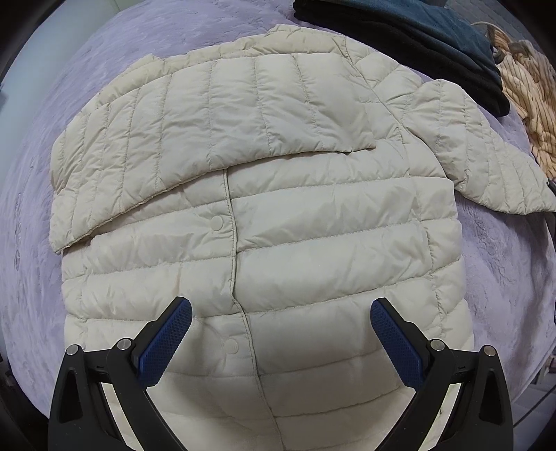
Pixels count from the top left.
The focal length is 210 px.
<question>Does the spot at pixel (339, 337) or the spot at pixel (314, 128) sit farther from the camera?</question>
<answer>The spot at pixel (314, 128)</answer>
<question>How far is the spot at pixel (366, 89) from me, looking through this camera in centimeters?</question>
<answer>Around 16.6 cm</answer>
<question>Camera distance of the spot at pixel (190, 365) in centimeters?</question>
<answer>Around 11.8 cm</answer>
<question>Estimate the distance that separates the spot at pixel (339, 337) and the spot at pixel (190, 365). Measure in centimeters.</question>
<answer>Around 10.2 cm</answer>
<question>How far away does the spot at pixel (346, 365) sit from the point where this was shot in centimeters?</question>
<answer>Around 11.6 cm</answer>
